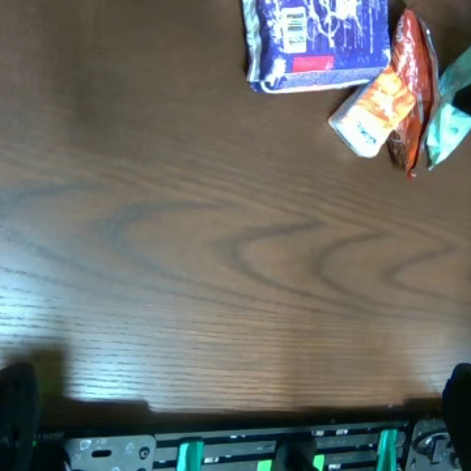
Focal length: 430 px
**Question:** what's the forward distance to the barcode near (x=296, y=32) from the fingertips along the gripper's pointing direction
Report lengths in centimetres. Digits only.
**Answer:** 30.5

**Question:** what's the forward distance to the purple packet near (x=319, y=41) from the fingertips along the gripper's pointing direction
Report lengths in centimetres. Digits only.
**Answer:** 31.2

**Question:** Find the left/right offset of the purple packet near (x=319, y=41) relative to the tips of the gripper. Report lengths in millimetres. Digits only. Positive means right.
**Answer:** 66

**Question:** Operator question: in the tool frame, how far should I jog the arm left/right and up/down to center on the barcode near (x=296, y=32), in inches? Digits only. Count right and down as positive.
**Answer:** [1.8, -2.8]

